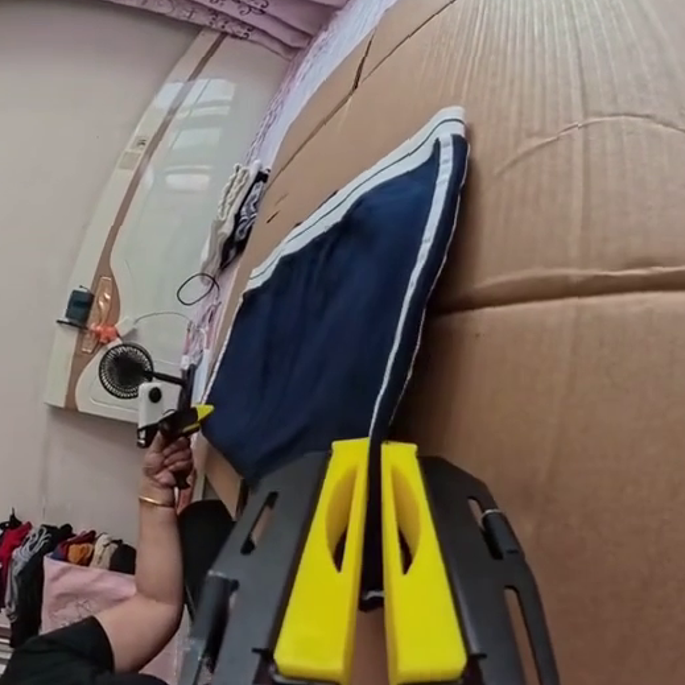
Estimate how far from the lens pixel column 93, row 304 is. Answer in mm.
That's 2289 mm.

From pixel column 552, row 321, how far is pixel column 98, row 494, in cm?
My estimate is 299.5 cm.

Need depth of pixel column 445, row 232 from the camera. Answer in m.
0.342 m.

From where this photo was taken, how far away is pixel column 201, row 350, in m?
Roughly 1.986 m from the viewpoint.

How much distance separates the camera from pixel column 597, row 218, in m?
Pixel column 597, row 218 sits about 0.234 m away.

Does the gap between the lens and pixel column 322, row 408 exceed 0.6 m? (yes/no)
no

